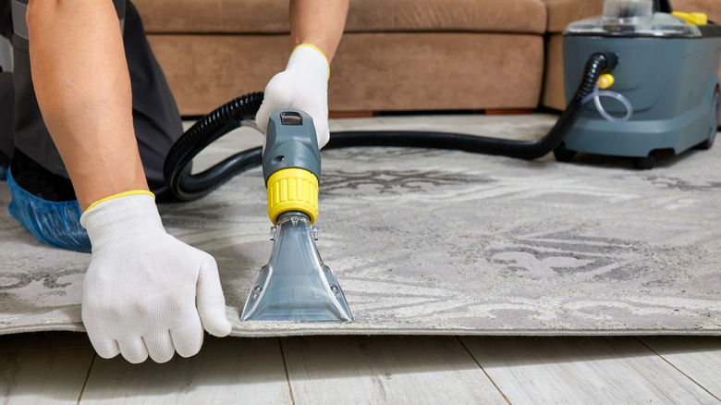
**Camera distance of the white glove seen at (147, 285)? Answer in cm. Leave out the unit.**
95.5

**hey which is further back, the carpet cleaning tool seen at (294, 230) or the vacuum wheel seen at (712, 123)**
vacuum wheel

